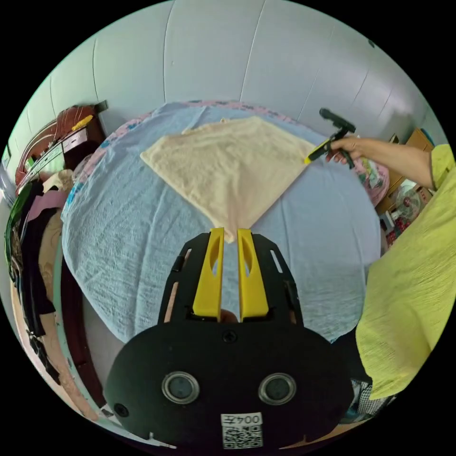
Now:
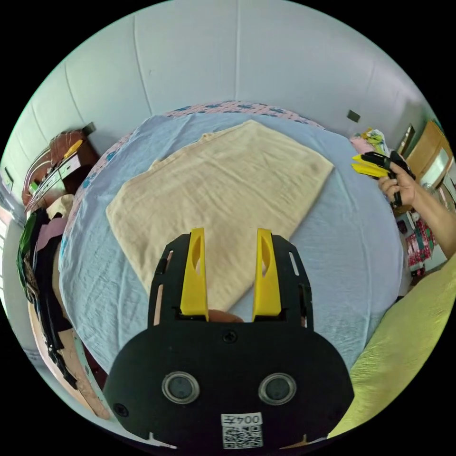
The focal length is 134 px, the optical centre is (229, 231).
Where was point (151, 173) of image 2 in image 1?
[185, 135]
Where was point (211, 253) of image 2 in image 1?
[242, 181]
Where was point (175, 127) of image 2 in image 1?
[194, 112]
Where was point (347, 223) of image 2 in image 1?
[329, 186]
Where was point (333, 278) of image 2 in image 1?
[324, 212]
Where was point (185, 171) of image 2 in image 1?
[214, 137]
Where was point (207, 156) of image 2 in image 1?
[228, 132]
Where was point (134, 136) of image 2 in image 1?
[156, 113]
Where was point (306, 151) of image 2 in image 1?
[298, 140]
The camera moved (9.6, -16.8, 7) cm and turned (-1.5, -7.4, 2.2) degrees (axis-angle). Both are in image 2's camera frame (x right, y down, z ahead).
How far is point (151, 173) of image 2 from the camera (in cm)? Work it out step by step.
In image 1: (185, 135)
Lens distortion: too large to triangulate
Depth by eye: about 29.5 cm
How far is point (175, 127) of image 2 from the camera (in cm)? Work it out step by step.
In image 1: (194, 112)
Lens distortion: too large to triangulate
Depth by eye: about 44.7 cm
